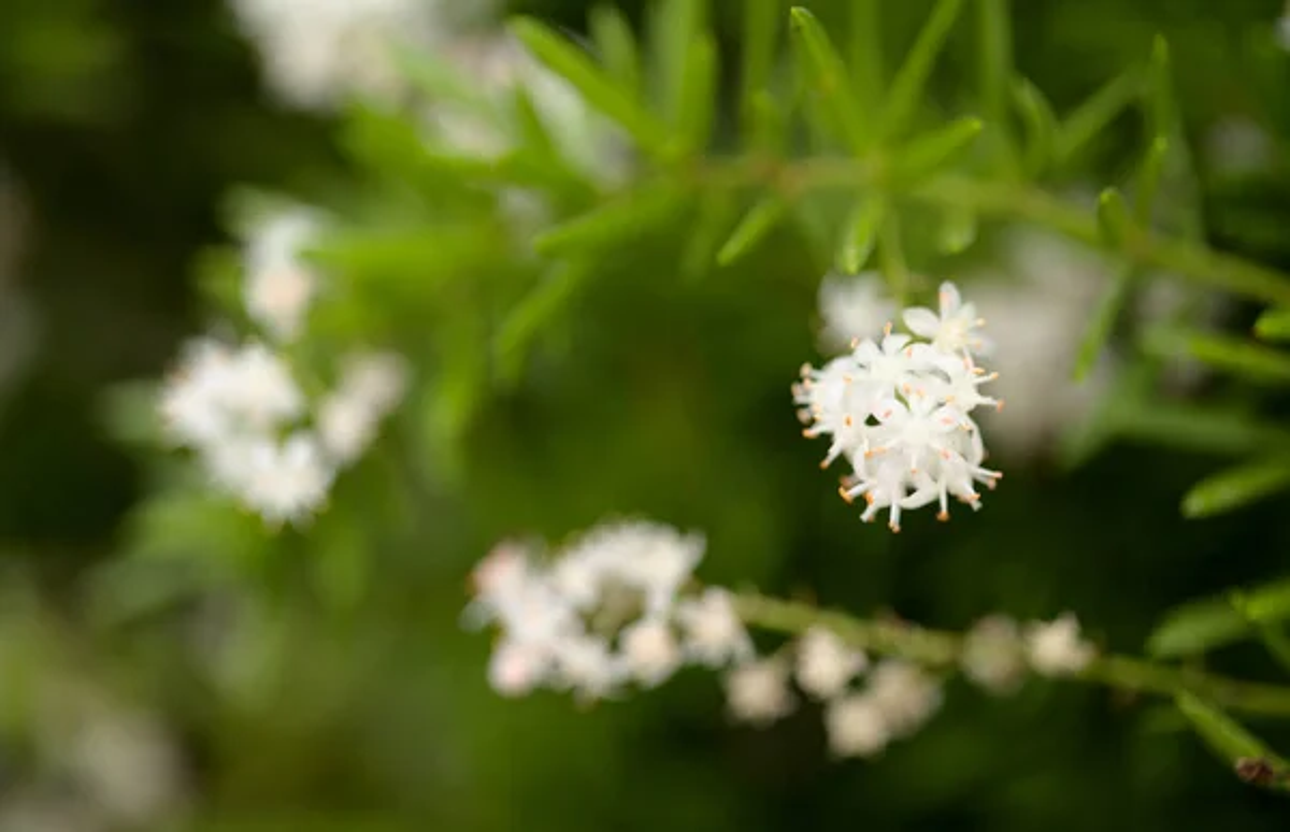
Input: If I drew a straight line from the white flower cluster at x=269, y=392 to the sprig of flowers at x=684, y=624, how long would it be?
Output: 4.7 centimeters
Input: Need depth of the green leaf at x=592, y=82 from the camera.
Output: 15.9 centimeters
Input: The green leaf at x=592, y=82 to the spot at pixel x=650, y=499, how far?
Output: 6.6 centimeters
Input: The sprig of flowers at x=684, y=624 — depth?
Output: 16.0 centimeters
